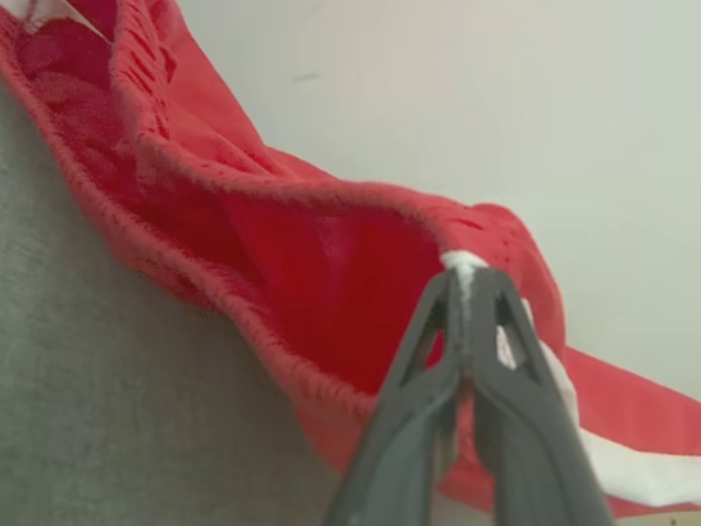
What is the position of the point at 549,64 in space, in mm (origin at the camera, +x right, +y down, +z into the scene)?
(135, -136, 410)

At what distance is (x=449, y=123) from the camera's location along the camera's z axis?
440 millimetres

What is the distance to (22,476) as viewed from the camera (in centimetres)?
12.8

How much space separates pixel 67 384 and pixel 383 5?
1.037 ft

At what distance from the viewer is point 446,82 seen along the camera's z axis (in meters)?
0.422

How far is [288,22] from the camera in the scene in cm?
38.9

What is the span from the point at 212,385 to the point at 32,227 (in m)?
0.062

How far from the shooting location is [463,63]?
41.4 cm

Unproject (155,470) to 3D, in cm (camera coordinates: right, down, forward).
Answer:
(-4.5, 4.9, 15.3)

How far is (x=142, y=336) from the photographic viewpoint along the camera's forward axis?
0.177 m

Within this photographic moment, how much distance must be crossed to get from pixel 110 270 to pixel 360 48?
0.272m

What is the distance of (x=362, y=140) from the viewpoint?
44.6 centimetres

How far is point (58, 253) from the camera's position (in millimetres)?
170

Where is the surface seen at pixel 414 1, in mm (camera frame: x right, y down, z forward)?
(40, -163, 388)

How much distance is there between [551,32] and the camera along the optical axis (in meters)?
0.397
